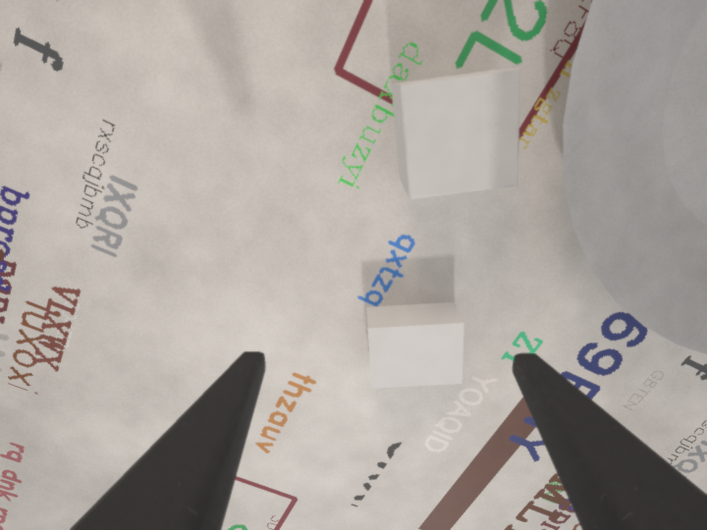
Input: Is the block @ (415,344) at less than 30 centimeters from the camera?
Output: Yes.
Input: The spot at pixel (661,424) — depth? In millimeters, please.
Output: Maybe 237 millimeters.
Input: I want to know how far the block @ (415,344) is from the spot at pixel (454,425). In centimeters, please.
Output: ~7.2 centimeters
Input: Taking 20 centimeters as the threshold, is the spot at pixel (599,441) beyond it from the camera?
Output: No.
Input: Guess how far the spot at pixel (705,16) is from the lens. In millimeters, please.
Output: Roughly 159 millimeters.
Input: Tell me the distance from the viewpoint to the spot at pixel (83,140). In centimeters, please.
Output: Looks like 18.0 centimeters.
